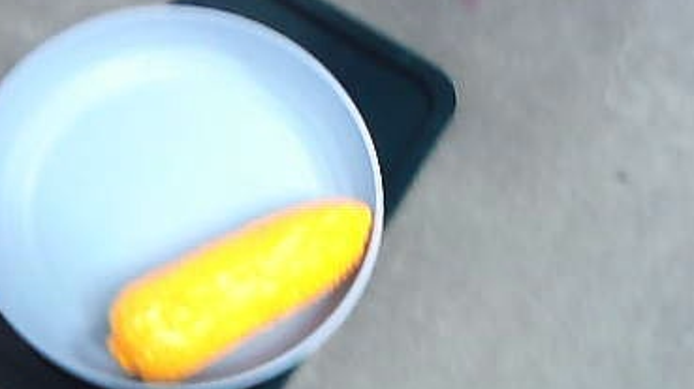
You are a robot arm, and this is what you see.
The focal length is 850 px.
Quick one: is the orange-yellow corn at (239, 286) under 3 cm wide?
no
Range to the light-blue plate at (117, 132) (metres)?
0.459
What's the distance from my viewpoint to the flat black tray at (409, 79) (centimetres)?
47.9
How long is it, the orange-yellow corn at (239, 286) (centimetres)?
14.2
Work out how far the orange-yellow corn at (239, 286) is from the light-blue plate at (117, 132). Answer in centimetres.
12.8
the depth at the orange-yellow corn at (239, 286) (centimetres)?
39.5
